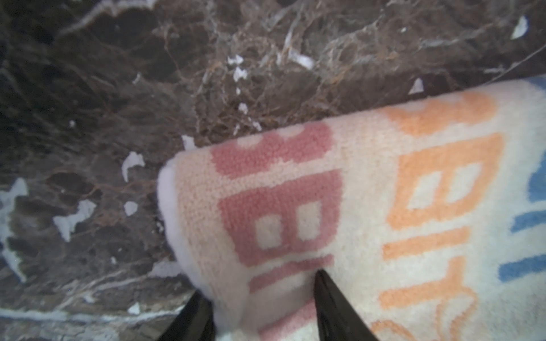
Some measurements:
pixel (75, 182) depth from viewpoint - 3.1 inches
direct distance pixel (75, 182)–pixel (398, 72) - 5.7 inches
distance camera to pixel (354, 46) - 3.1 inches
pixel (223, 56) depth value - 2.9 inches
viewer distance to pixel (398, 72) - 3.3 inches
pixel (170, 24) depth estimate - 2.8 inches
